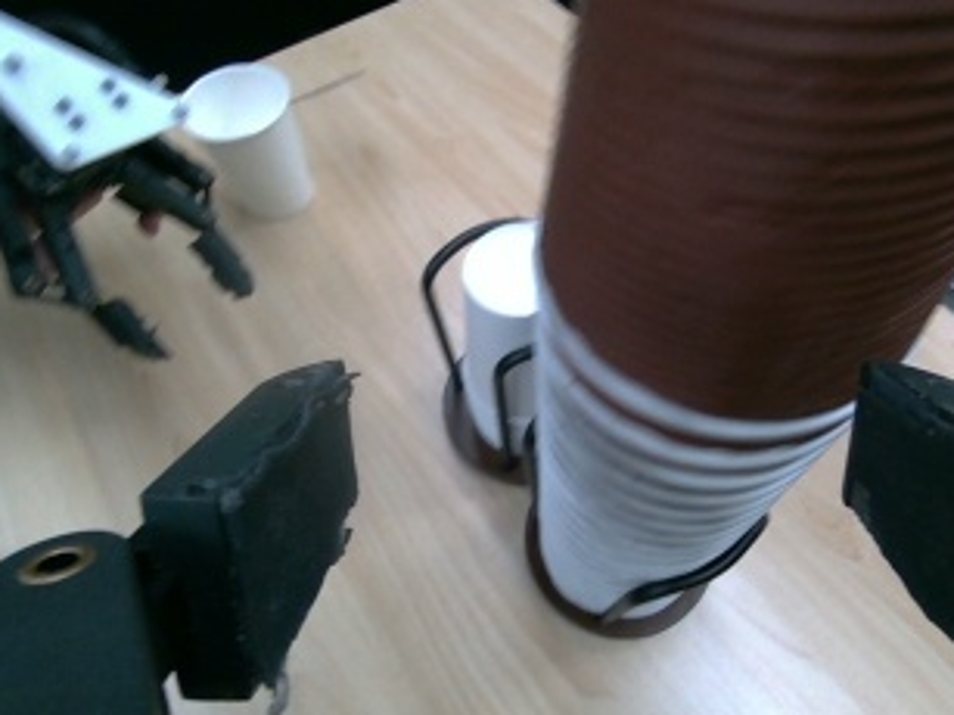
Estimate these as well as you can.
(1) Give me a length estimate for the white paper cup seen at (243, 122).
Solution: It's 10.7 cm long.
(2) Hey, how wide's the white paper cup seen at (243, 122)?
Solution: I'd estimate 6.2 cm.
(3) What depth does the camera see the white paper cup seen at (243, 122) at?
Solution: The white paper cup seen at (243, 122) sits about 49.7 cm away.
